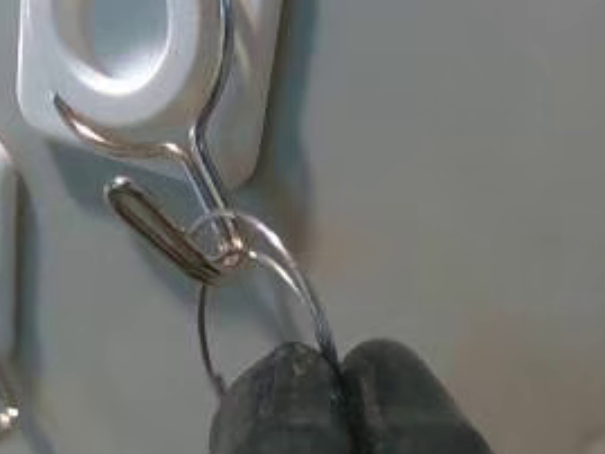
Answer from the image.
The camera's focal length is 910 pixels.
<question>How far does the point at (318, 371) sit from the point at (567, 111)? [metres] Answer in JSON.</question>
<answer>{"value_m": 0.040}</answer>
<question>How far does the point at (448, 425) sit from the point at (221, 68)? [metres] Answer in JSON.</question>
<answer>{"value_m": 0.063}</answer>
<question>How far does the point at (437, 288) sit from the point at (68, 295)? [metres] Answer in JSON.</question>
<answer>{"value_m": 0.064}</answer>
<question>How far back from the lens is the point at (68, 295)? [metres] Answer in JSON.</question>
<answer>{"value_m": 0.148}</answer>
